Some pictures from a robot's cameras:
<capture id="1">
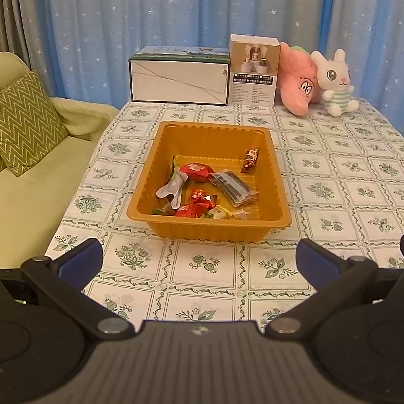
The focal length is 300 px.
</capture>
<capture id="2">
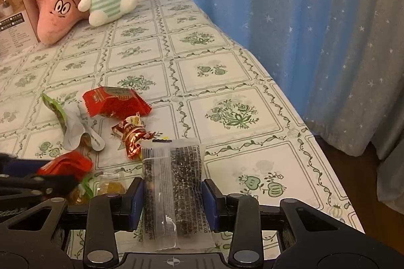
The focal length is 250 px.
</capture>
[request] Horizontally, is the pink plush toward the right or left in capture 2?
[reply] left
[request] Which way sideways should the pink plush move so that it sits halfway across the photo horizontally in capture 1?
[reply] left
